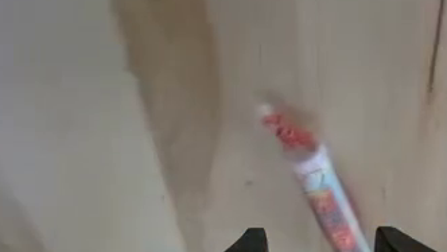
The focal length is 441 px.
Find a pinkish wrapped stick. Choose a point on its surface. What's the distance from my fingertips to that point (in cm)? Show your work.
Where the fingertips would meet: pixel (332, 251), depth ≈ 10.9 cm
Pinkish wrapped stick: pixel (326, 201), depth ≈ 14.6 cm
Forward = object depth − fingertip depth = 14.6 − 10.9 = 3.7 cm
Right of the fingertips ≈ 0.1 cm
Down from the fingertips ≈ -1.0 cm
Total distance = √(forward² + right² + down²) = √(3.7² + 0.1² + (-1.0)²) = 3.8 cm
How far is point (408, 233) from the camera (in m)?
0.16
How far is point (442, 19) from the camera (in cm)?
11.6
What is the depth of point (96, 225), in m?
0.14
